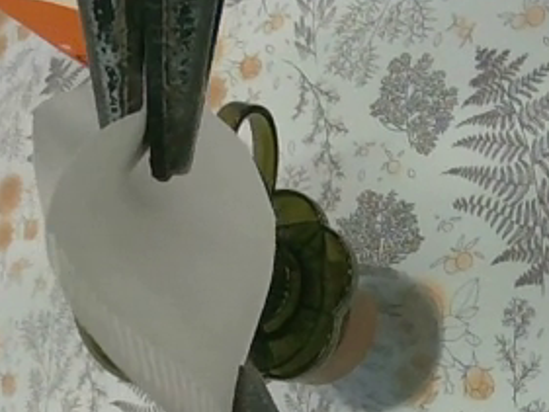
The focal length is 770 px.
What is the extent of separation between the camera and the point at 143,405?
555 millimetres

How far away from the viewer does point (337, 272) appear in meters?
0.340

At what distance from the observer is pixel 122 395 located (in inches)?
22.36

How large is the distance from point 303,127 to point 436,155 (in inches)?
4.13

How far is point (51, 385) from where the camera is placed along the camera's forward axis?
0.611 m

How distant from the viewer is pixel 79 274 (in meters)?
0.101

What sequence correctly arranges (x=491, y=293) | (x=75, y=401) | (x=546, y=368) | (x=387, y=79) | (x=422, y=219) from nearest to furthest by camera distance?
(x=546, y=368) < (x=491, y=293) < (x=422, y=219) < (x=387, y=79) < (x=75, y=401)

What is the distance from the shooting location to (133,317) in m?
0.102

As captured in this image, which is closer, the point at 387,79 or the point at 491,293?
the point at 491,293

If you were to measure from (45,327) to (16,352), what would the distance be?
0.132ft

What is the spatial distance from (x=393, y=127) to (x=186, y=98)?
0.424 meters

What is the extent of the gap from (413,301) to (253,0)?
28.3 cm

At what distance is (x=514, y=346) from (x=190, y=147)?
1.185ft

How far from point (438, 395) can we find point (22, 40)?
0.558m

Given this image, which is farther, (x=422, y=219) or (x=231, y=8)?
(x=231, y=8)

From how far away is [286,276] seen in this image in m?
0.338

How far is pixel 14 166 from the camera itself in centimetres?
72.4

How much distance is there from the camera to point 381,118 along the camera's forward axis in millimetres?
519

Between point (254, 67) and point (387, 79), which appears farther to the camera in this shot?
point (254, 67)

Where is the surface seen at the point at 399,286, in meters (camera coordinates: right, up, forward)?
(0.077, -0.050, 0.474)

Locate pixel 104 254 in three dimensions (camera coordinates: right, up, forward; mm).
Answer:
(-23, -7, 104)

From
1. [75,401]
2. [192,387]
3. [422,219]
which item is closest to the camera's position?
[192,387]

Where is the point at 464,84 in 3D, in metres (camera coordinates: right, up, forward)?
(0.118, 0.074, 0.494)
